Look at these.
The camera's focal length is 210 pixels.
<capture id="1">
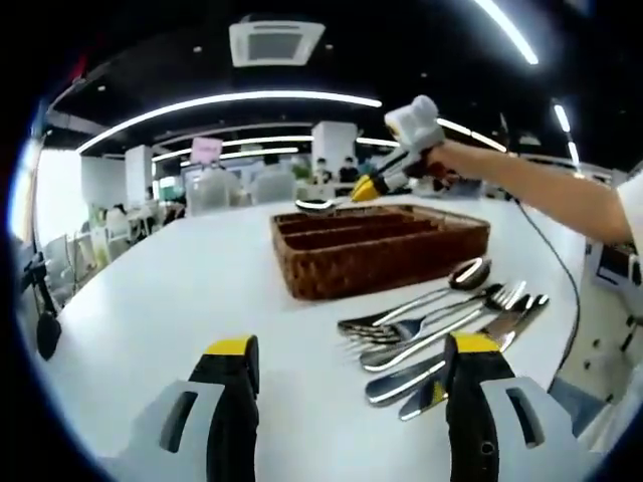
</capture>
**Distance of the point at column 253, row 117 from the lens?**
around 315.8cm

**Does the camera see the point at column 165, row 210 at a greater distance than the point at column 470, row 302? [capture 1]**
yes

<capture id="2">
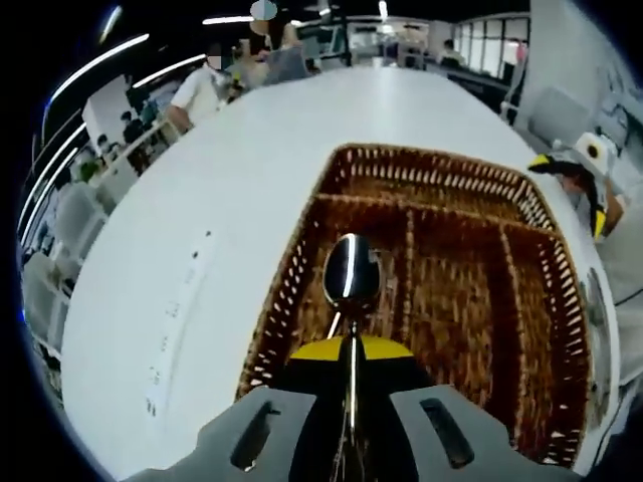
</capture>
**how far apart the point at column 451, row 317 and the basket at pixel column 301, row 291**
around 12.3cm

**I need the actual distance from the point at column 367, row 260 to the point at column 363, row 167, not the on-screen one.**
around 15.0cm

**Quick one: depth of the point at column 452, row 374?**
around 11.9cm

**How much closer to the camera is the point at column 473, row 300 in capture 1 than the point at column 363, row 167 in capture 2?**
6.0cm

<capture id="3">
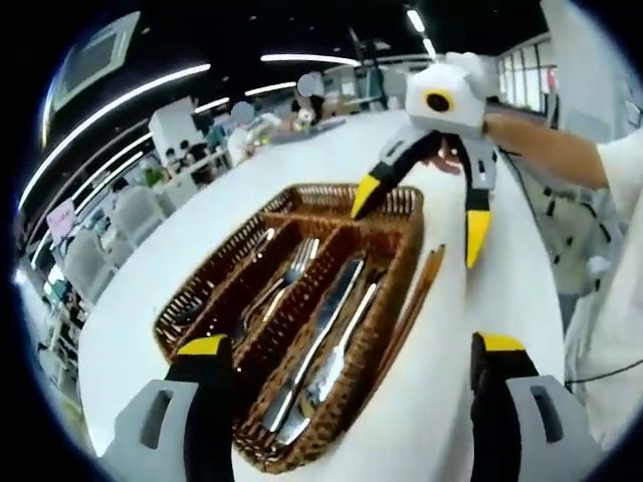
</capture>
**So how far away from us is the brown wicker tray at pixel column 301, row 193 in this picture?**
around 39.4cm

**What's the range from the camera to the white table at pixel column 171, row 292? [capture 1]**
around 20.6cm

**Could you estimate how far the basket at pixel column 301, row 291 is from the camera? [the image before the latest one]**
around 17.1cm

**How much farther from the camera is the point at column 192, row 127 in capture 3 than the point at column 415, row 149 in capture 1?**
220.6cm

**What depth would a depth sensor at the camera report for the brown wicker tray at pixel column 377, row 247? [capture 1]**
around 22.0cm

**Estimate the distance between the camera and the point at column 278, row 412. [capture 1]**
around 8.9cm

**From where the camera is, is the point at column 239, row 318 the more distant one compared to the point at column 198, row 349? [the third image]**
yes

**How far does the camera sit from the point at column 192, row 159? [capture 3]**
around 223.1cm

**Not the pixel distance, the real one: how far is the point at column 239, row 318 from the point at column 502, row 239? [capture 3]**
around 36.4cm

